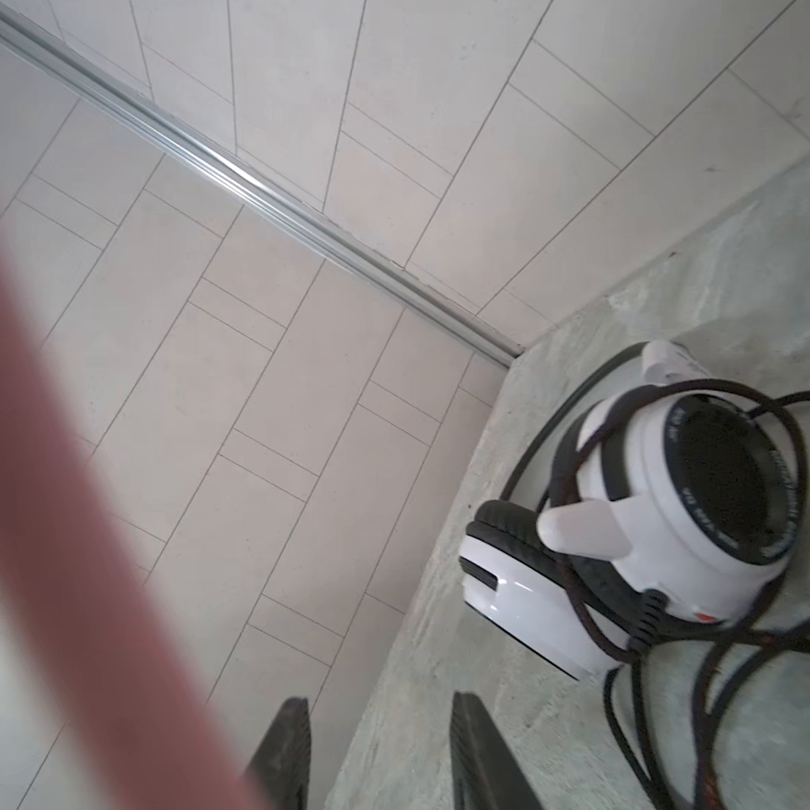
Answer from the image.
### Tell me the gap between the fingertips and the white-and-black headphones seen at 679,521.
14.0 centimeters

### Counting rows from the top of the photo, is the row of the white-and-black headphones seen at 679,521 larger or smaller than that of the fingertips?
smaller

